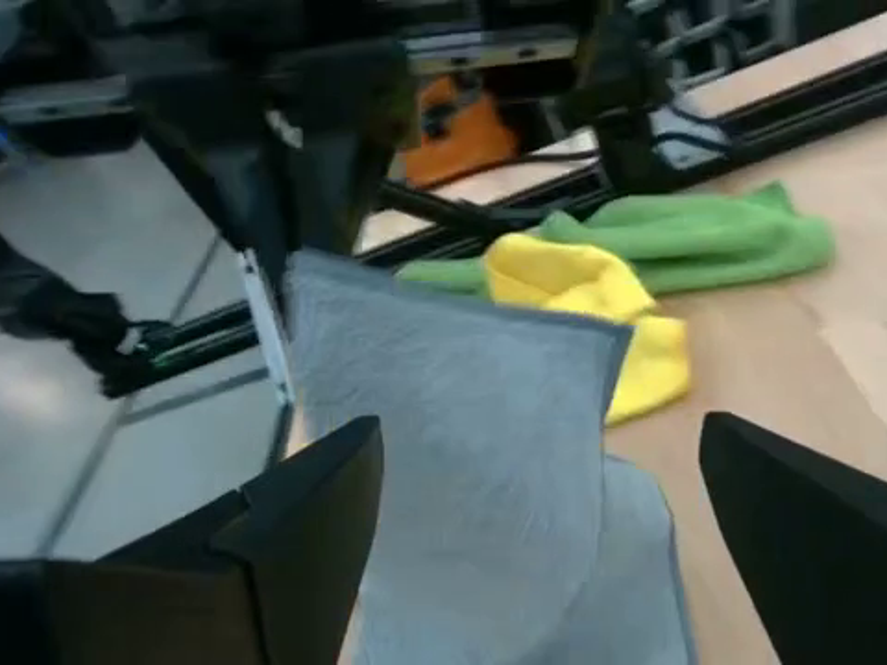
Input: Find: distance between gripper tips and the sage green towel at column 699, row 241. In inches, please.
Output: 15.0 inches.
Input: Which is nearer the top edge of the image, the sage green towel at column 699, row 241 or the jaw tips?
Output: The sage green towel at column 699, row 241.
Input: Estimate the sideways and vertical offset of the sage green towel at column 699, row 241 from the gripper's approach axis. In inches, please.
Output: Right by 6.0 inches and down by 1.4 inches.
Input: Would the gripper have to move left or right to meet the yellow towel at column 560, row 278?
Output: Right.
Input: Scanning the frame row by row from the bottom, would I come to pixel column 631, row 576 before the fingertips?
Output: Yes.
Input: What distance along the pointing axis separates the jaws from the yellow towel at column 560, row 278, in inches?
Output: 13.7 inches.
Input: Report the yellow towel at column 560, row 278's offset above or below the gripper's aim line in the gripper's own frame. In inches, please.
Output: Down by 2.5 inches.
